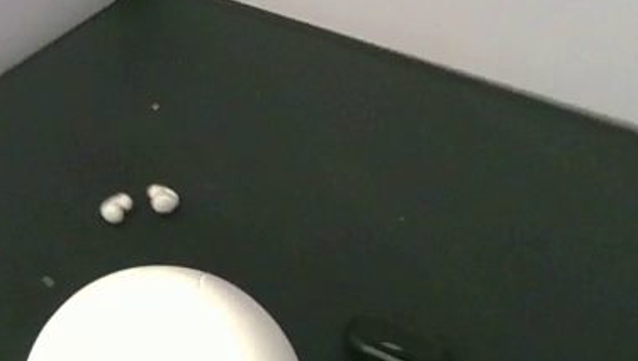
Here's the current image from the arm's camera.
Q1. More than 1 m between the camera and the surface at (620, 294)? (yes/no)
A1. no

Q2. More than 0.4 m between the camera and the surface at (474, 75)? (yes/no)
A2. yes

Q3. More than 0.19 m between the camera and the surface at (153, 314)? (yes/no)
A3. no

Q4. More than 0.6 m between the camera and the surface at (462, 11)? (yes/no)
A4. yes

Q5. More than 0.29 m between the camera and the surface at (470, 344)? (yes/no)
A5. yes

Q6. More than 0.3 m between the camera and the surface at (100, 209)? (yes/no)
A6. yes

